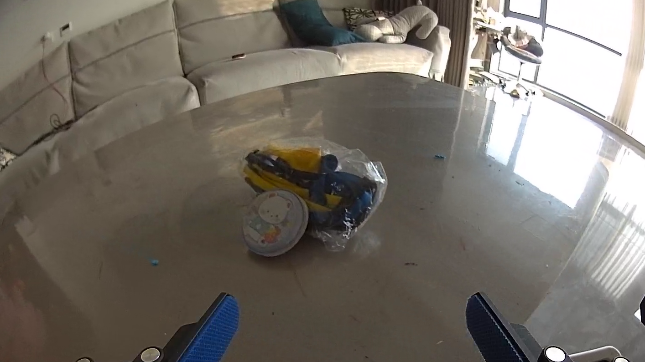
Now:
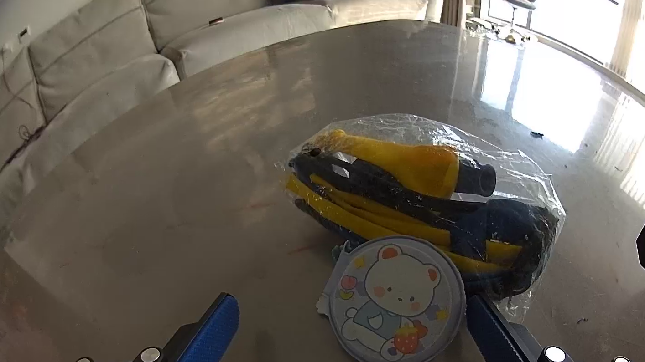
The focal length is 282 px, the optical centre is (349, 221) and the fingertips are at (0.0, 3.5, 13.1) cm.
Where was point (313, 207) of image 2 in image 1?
[251, 180]
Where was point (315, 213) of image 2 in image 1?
[252, 183]
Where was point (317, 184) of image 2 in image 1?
[256, 169]
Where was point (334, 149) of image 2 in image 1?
[269, 152]
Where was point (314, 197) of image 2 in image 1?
[254, 175]
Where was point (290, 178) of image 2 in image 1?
[244, 166]
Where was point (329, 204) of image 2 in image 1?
[258, 178]
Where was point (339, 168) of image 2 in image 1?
[268, 161]
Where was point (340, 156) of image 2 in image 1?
[272, 157]
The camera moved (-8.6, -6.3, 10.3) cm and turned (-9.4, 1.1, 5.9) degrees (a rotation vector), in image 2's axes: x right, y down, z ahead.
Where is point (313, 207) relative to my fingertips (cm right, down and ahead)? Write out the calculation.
In image 1: (251, 180)
Lens distortion: too large to triangulate
Depth ≈ 14.2 cm
Right of the camera = (x - centre x) * depth / focal length = (313 - 349) * 14.2 / 282 = -1.8 cm
Down from the camera = (y - centre y) * depth / focal length = (207 - 221) * 14.2 / 282 = -0.7 cm
From the fingertips = (right, down, depth) - fingertips = (-1.8, -0.7, 14.2) - (0.0, 3.5, 13.1) = (-1.8, -4.2, 1.1) cm
Between the fingers? no
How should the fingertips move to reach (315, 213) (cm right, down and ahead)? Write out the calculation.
In image 1: (252, 183)
Lens distortion: too large to triangulate
Depth ≈ 14.3 cm
Right of the camera = (x - centre x) * depth / focal length = (315 - 349) * 14.3 / 282 = -1.7 cm
Down from the camera = (y - centre y) * depth / focal length = (213 - 221) * 14.3 / 282 = -0.4 cm
From the fingertips = (right, down, depth) - fingertips = (-1.7, -0.4, 14.3) - (0.0, 3.5, 13.1) = (-1.7, -3.9, 1.2) cm
Between the fingers? no
